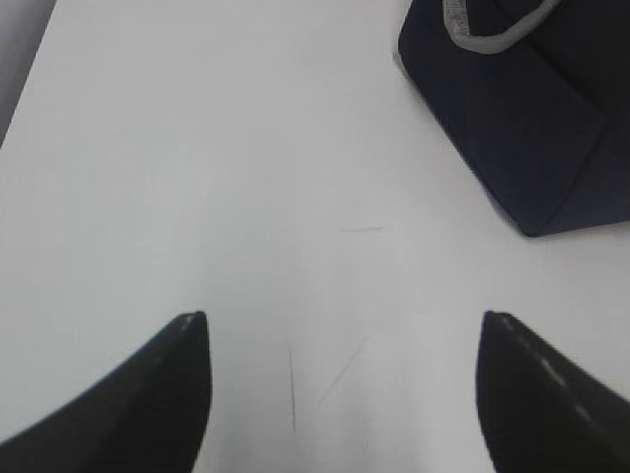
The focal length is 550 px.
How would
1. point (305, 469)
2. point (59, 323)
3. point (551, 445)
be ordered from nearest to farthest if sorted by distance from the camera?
point (551, 445)
point (305, 469)
point (59, 323)

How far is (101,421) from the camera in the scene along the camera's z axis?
0.080m

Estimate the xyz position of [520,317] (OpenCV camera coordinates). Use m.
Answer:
(0.150, 0.059, 0.408)

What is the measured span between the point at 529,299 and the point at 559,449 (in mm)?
357

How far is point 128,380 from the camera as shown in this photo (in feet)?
0.298

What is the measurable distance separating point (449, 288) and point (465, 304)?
1.7 cm

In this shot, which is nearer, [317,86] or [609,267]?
[609,267]

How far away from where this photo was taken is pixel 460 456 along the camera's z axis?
1.185ft

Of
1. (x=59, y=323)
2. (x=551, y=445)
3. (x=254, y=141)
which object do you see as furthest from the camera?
(x=254, y=141)

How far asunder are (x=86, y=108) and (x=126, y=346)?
0.286 meters

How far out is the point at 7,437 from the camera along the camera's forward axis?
39.7cm

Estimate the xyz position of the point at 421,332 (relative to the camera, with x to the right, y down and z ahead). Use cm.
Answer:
(7.8, 7.0, 41.0)

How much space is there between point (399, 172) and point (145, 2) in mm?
418

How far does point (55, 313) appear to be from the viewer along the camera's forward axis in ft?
1.472

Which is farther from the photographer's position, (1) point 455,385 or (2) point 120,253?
(2) point 120,253

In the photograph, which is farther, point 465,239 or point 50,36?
point 50,36

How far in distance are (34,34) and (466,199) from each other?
575 millimetres

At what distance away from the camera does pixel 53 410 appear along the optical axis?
0.404 m

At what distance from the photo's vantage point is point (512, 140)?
418mm

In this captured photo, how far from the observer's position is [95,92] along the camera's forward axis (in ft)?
1.958

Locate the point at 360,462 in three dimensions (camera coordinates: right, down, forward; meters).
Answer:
(0.029, 0.144, 0.366)

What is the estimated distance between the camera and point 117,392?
0.087 m

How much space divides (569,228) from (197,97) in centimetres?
38.1
